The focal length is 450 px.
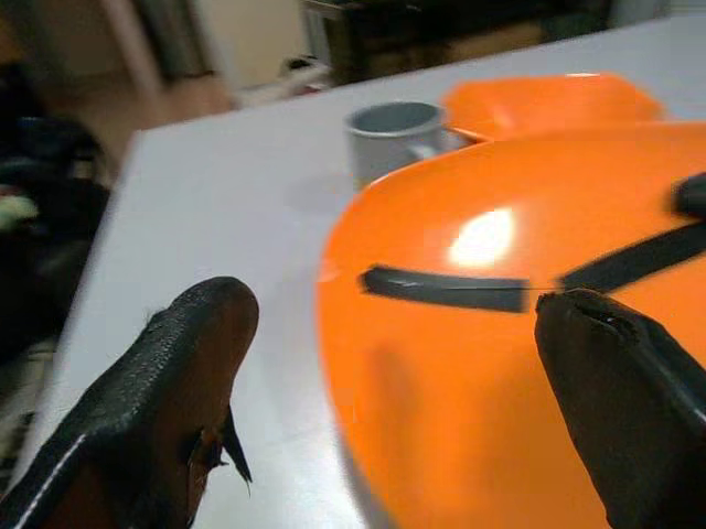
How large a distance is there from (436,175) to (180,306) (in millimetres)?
186

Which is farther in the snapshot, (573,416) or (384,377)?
(384,377)

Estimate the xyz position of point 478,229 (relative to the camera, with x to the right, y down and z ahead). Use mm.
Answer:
(64, -18, 239)

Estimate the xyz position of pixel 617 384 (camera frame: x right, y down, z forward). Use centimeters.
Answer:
(4.2, 1.9, 7.2)

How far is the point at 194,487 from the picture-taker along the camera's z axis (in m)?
0.069

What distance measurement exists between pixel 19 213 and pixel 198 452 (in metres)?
1.161

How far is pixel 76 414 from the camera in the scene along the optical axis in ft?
0.200

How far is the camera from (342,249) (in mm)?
217

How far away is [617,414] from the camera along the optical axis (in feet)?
0.238

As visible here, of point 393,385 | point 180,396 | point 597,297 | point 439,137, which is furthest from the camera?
point 439,137

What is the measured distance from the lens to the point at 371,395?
169mm

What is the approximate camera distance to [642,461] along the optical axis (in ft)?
0.220

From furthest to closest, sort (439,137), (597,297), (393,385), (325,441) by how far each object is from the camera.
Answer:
(439,137) → (325,441) → (393,385) → (597,297)

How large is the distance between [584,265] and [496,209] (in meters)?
0.053

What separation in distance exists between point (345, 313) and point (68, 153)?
113.0cm

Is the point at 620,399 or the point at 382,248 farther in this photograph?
the point at 382,248

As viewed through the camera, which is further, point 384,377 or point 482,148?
point 482,148

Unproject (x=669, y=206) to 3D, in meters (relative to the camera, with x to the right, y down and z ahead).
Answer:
(0.147, -0.027, 0.212)

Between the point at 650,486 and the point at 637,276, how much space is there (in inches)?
6.35

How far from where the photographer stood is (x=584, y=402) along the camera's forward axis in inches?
3.22

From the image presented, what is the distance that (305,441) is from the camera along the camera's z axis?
0.227m

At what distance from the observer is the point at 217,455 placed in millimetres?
78
